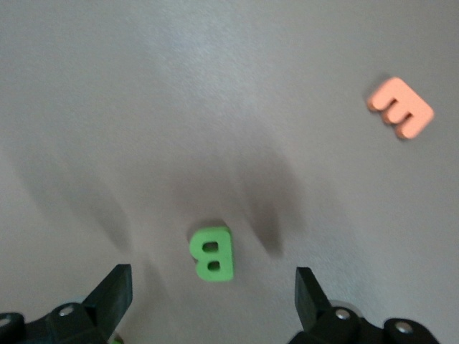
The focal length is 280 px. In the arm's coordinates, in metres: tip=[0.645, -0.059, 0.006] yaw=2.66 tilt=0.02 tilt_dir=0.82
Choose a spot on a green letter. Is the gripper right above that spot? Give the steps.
Green letter: at (211, 247)
Where the gripper would land: (214, 279)
Offset right in the image ≈ -0.002 m
Offset up in the image ≈ 0.017 m
Image right, in the arm's axes = (cos(yaw), sin(yaw)) = (cos(2.66), sin(2.66)) = (-0.886, 0.463)
Image up, in the arm's axes = (-sin(yaw), cos(yaw)) = (-0.463, -0.886)
Move = offset right * image right + offset up * image up = -0.002 * (-0.886, 0.463) + 0.017 * (-0.463, -0.886) = (-0.006, -0.016) m
Target = tip + move = (0.645, -0.059) + (-0.006, -0.016) = (0.639, -0.075) m
Distance to move = sqrt((-0.006)^2 + (-0.016)^2) = 0.017 m
Lined up (within 0.02 m)? 0.017 < 0.02, so yes
